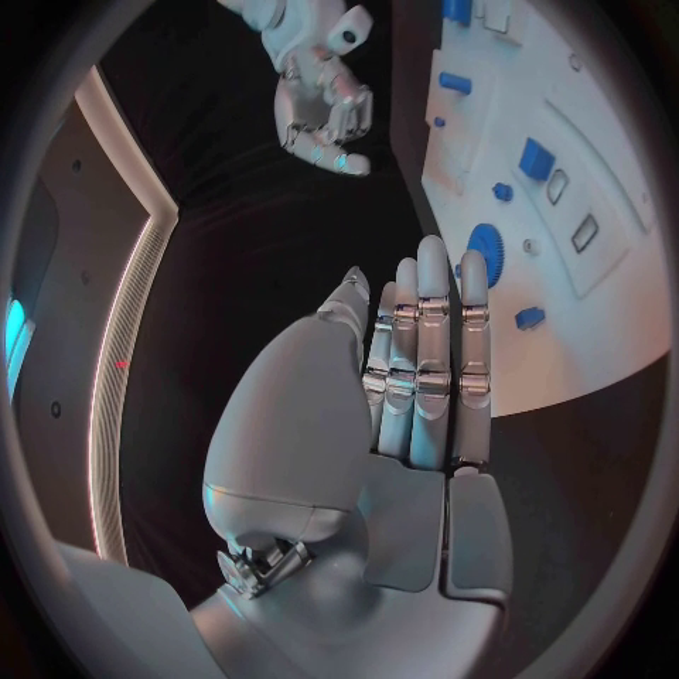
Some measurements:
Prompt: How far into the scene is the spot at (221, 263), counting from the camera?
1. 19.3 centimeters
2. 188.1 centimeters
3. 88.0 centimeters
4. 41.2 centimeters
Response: 3

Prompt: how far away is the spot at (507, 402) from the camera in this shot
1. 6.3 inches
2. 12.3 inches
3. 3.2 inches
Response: 1

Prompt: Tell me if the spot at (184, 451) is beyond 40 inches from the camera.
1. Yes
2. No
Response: 2

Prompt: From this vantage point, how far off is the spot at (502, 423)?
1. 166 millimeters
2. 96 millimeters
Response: 1

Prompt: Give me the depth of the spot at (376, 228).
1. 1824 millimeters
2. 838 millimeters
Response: 2

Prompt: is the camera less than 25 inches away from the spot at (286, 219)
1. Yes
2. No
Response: 2

